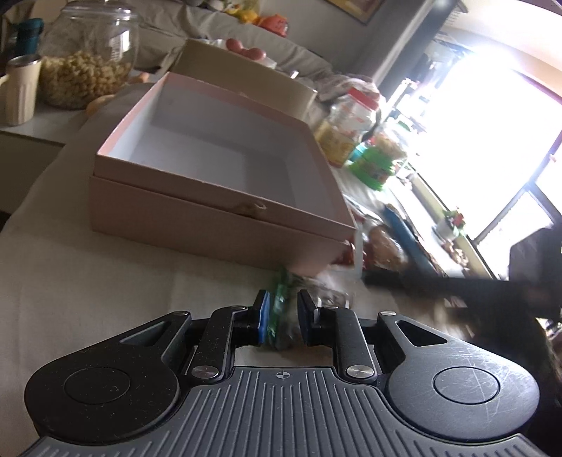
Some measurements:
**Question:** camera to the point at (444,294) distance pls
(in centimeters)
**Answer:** 14.7 centimeters

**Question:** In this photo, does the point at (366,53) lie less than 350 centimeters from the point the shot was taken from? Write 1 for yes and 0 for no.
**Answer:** 1

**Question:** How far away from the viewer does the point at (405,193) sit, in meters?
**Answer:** 2.824 meters

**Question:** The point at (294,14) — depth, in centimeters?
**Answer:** 161.7 centimeters

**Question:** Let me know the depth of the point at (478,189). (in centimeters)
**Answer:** 233.0 centimeters

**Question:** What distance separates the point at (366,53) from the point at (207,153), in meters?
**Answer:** 2.230 meters

